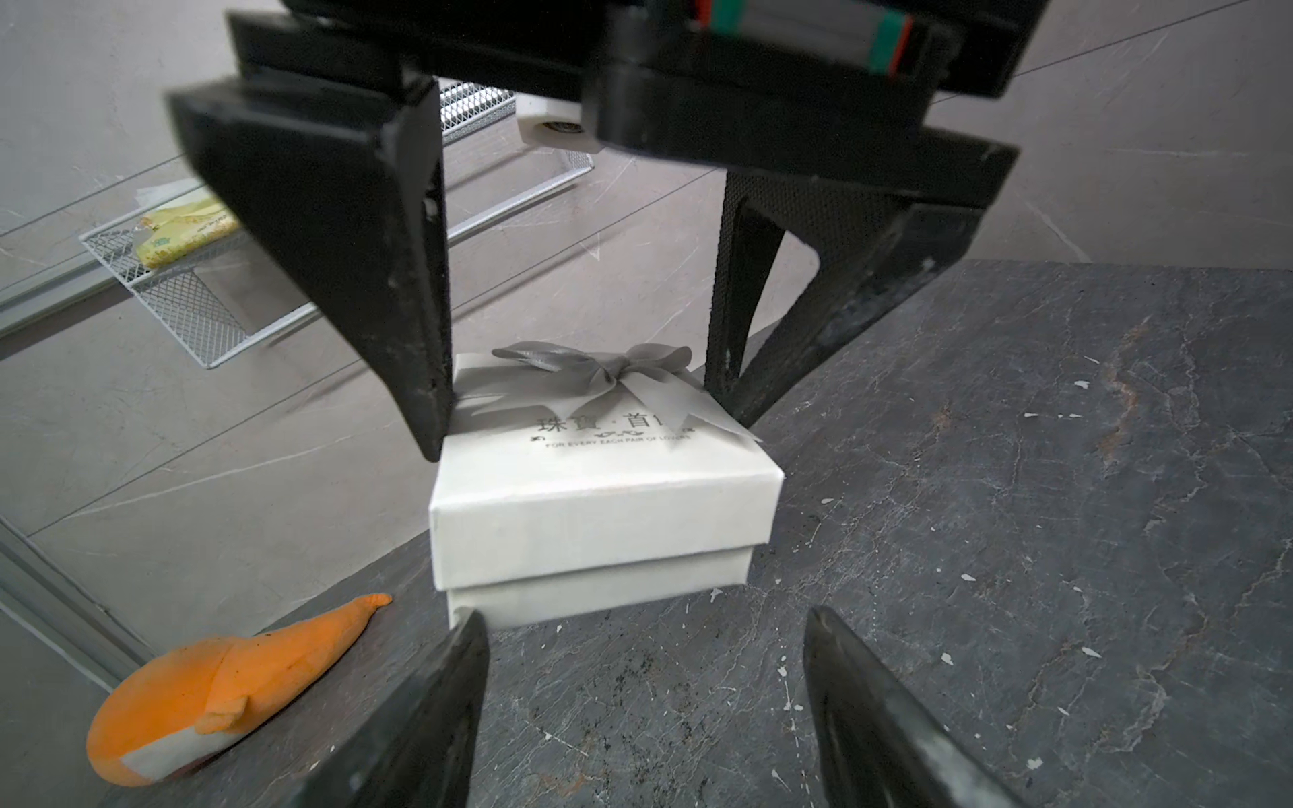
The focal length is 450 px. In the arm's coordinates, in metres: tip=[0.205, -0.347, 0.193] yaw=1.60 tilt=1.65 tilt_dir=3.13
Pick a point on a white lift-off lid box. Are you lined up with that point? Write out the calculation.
White lift-off lid box: pixel (601, 505)
Going straight down, the gripper lands at: (645, 641)
Error right in the picture ≈ 0.002 m
Error up in the picture ≈ 0.007 m
Picture right, in the arm's axes = (cos(yaw), sin(yaw)) = (cos(1.60), sin(1.60)) = (-0.029, 1.000)
Picture up, in the arm's axes = (-sin(yaw), cos(yaw)) = (-1.000, -0.029)
Move = error right × picture right + error up × picture up = 0.002 × (-0.029, 1.000) + 0.007 × (-1.000, -0.029) = (-0.007, 0.002) m
Goal = tip + move = (0.205, -0.347) + (-0.007, 0.002) = (0.198, -0.345) m
Length of the move = √((-0.007)² + 0.002²) = 0.007 m
Lined up (within 0.02 m)? 0.007 < 0.02, so yes
